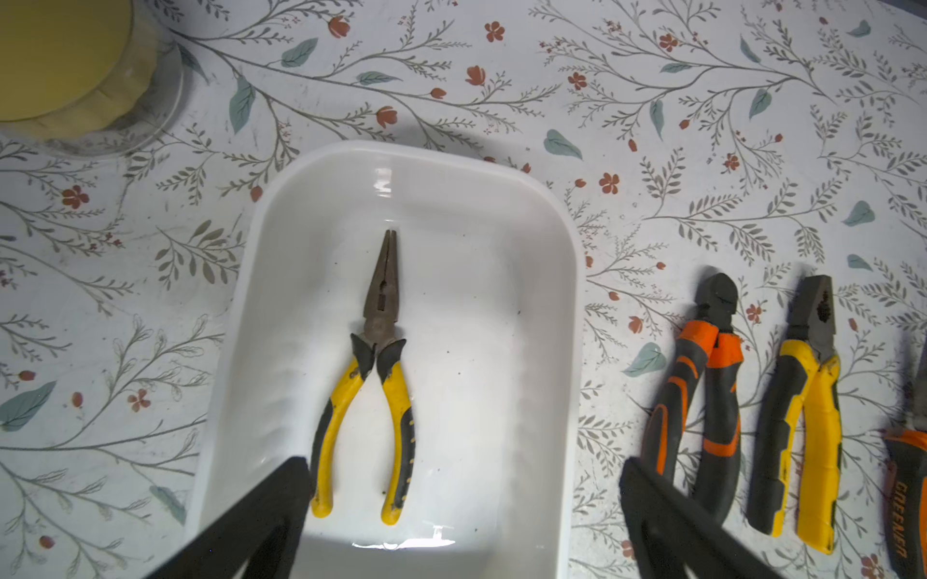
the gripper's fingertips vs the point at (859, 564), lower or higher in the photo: Higher
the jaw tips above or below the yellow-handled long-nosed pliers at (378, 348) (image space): Below
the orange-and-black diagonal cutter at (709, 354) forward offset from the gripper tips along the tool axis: 12 cm
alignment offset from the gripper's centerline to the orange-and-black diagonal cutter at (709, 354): 17 cm right, 5 cm down
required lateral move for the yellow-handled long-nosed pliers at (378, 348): Left
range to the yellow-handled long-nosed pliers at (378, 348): 20 cm
